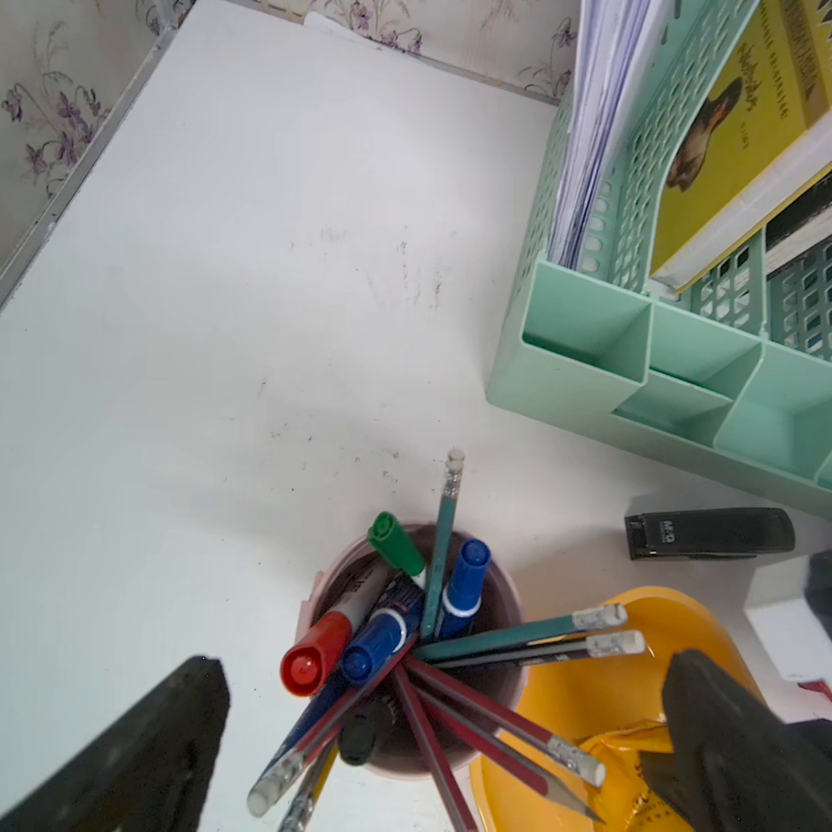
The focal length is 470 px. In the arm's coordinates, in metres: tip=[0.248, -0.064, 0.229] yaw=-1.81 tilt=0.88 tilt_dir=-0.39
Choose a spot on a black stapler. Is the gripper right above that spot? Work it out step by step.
Black stapler: pixel (711, 532)
Going straight down, the gripper lands at: (401, 644)
Error right in the picture ~ 0.217 m
Error up in the picture ~ 0.060 m
Picture right, in the arm's axes = (cos(yaw), sin(yaw)) = (cos(-1.81), sin(-1.81)) = (-0.237, -0.972)
Picture up, in the arm's axes = (-sin(yaw), cos(yaw)) = (0.972, -0.237)
Move = error right * picture right + error up * picture up = 0.217 * (-0.237, -0.972) + 0.060 * (0.972, -0.237) = (0.007, -0.225) m
New position = tip + move = (0.248, -0.064) + (0.007, -0.225) = (0.255, -0.289) m
Distance to move = sqrt(0.007**2 + (-0.225)**2) = 0.225 m
Lined up (within 0.02 m)? 0.225 >= 0.02, so no
